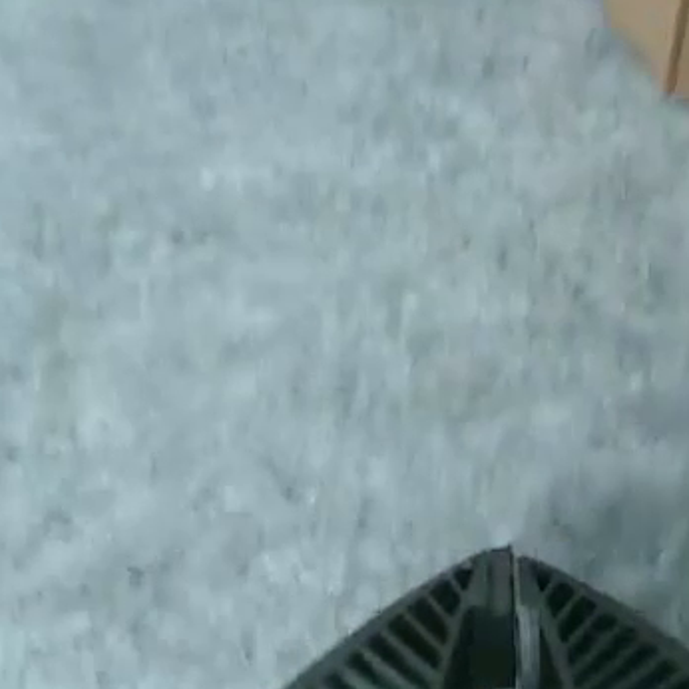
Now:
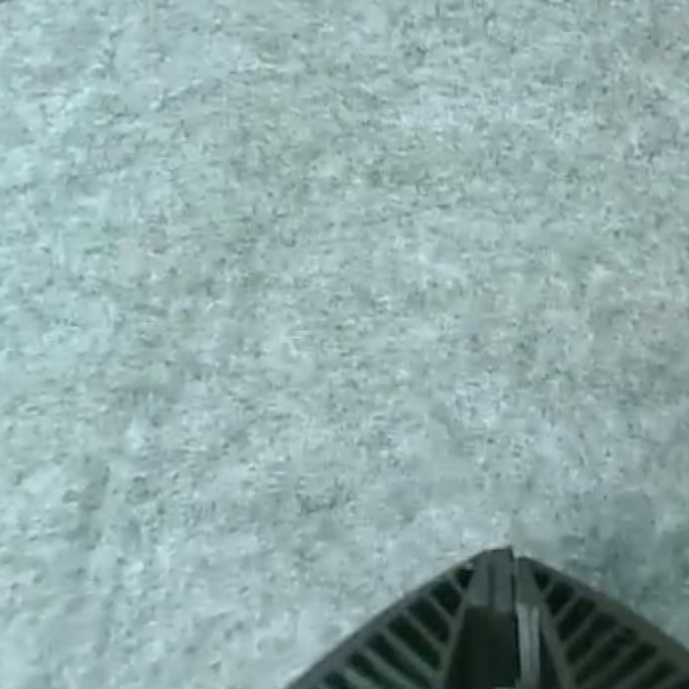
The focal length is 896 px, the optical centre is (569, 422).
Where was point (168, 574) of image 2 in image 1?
out of view
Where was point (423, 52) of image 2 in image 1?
[213, 103]
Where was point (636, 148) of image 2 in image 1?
[438, 173]
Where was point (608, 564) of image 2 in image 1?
hidden
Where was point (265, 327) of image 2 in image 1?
[73, 400]
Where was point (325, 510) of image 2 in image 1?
[153, 576]
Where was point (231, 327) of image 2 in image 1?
[37, 405]
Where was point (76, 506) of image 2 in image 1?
out of view
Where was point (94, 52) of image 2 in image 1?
out of view
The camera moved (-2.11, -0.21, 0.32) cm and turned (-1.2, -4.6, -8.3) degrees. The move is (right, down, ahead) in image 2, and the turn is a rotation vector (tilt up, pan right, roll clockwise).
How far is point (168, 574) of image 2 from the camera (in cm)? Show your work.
Match in image 1: out of view, so can't triangulate
Depth ≈ 17.0 cm
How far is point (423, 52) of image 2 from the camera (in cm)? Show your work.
Match in image 1: (213, 103)
Lens distortion: small
Corrected for the turn = (213, 103) rotated by (1.2, 4.6, 8.3) degrees = (341, 48)
Shift in x = 341 - 423 = -82 px
Pixels from centre = 341 - 569 = -228 px
Depth = (focal length * move right - pixels from centre * move ahead) / shift = (896 * (-2.11) - (-228) * 0.32) / (-82) = (-1890.56 - (-72.96)) / (-82) = -1817.6 / (-82) = 22.2 cm
